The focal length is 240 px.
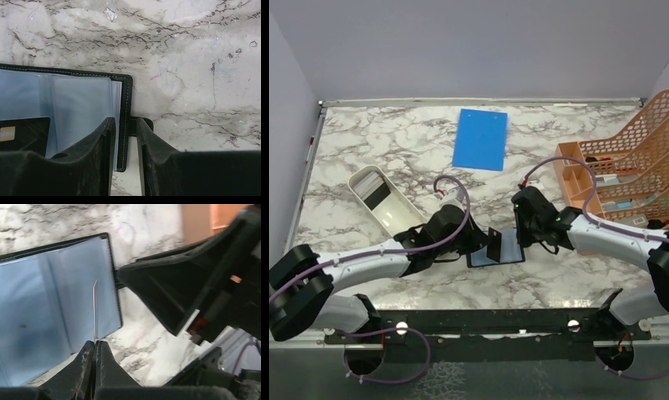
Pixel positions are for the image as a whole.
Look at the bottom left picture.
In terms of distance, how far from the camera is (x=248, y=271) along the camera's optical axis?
0.485ft

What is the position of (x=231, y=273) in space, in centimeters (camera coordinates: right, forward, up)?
(6.2, 15.5, 1.8)

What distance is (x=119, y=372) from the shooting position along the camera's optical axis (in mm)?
91

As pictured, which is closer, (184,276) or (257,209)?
(257,209)

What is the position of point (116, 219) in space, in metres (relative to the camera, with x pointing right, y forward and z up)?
(-0.015, 0.253, 0.086)

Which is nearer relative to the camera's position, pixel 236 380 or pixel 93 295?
pixel 93 295

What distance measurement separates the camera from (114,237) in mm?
253

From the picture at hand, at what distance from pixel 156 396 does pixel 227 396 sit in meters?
0.010

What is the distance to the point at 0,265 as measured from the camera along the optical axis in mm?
161

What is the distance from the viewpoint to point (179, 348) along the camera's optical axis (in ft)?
1.286

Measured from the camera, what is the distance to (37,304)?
184mm

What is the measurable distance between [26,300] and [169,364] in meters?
0.260

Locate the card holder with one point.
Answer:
(22,318)

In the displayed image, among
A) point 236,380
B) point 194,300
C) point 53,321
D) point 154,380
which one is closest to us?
point 194,300

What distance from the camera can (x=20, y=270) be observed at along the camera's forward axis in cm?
17.3

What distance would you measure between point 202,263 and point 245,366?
2.002ft

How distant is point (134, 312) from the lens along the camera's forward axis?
0.291 m

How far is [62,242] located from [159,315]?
103 millimetres
